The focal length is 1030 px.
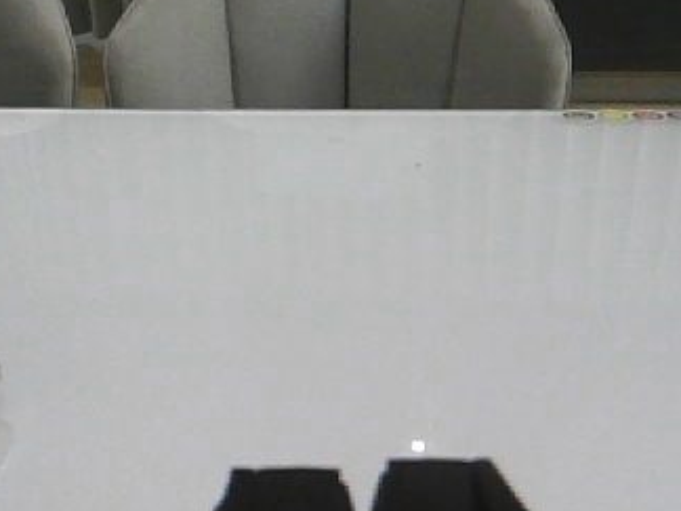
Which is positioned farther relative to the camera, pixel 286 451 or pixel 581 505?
pixel 286 451

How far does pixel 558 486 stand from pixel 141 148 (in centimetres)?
48.4

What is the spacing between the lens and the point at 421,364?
0.51 metres

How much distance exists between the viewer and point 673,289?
0.58 metres

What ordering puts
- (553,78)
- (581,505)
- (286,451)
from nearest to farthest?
1. (581,505)
2. (286,451)
3. (553,78)

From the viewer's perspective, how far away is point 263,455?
44.1 cm

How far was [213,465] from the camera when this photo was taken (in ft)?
1.43

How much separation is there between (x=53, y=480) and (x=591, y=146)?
520 millimetres

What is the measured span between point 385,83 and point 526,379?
710 millimetres

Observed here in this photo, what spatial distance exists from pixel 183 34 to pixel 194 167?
38.7 cm

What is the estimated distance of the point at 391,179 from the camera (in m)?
0.74

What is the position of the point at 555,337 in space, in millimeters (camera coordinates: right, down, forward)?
(111, 42, 533)

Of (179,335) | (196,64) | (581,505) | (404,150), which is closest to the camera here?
(581,505)

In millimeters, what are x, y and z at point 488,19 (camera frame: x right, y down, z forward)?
(152, -242, 1068)

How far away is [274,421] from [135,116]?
47.3cm

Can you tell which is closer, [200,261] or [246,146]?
[200,261]

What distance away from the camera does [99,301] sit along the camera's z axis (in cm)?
56.9

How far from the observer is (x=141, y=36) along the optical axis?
3.536 ft

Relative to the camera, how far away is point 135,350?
522 mm

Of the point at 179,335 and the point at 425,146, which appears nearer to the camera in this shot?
the point at 179,335

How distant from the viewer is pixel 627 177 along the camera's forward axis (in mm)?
737

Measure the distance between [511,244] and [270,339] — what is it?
18.5cm

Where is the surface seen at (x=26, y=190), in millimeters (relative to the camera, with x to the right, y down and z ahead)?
(-218, -45, 720)
